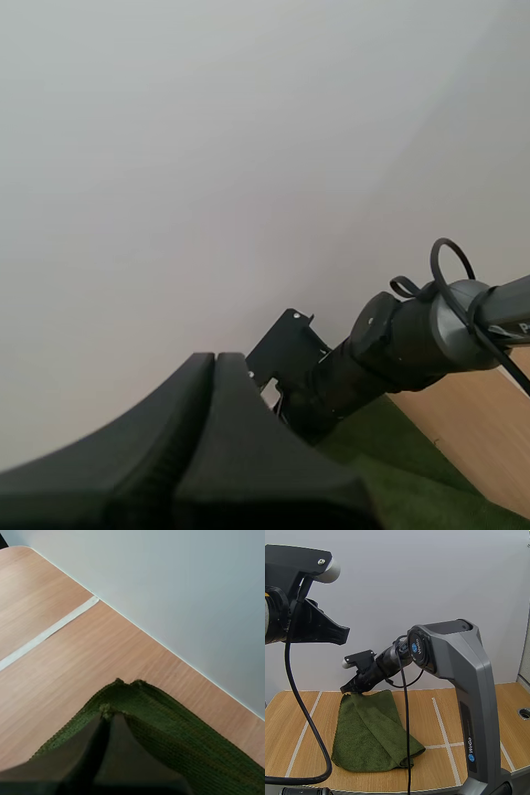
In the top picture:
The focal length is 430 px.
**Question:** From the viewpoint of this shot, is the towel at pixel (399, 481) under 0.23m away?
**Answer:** No

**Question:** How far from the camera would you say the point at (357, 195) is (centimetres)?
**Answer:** 49.4

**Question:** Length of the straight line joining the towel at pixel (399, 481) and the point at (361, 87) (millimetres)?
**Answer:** 410

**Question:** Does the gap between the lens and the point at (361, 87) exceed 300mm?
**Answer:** Yes

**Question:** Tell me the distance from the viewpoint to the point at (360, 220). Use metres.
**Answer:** 0.510

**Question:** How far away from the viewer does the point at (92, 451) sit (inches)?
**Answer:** 2.6

